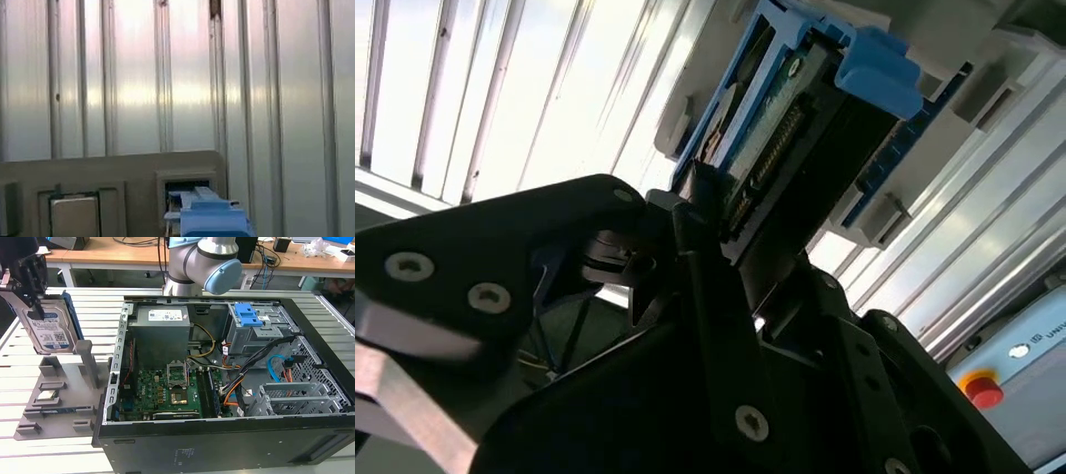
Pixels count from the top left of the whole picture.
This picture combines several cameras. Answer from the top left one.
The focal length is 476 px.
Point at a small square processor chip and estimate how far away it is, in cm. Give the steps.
Location: (74, 220)
Endpoints: (50, 220), (98, 218)
Apparent size = sqrt((98 - 50)**2 + (220 - 218)**2) = 48 px
Physical size ~ 3.2 cm
Depth = focal length * physical size / apparent size = 476 * 3.2 / 48 = 31.7 cm
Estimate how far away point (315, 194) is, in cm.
34.8
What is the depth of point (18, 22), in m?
0.350
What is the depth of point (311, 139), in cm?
34.9
